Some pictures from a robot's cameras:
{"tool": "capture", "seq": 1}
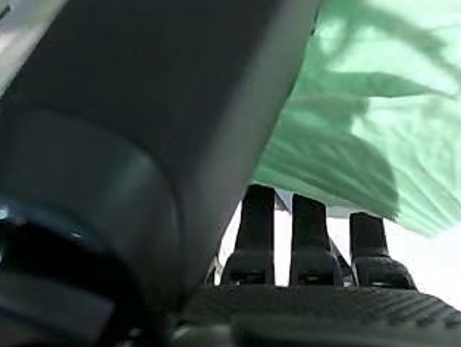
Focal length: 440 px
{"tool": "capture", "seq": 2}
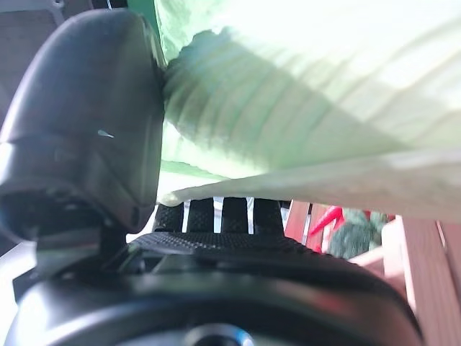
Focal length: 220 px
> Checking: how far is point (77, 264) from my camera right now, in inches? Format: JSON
{"estimate_in": 2.1}
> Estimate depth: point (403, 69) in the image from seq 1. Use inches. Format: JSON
{"estimate_in": 5.8}
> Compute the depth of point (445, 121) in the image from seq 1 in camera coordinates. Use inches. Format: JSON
{"estimate_in": 5.6}
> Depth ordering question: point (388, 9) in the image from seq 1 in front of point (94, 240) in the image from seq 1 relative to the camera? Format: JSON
{"estimate": false}
